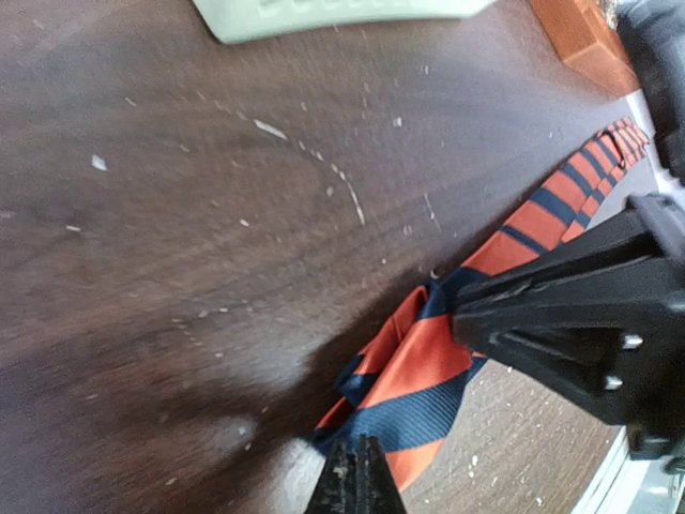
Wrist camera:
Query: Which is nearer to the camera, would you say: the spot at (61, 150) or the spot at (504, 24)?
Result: the spot at (61, 150)
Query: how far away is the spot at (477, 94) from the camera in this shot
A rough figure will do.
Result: 8 inches
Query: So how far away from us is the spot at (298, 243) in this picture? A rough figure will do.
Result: 5 inches
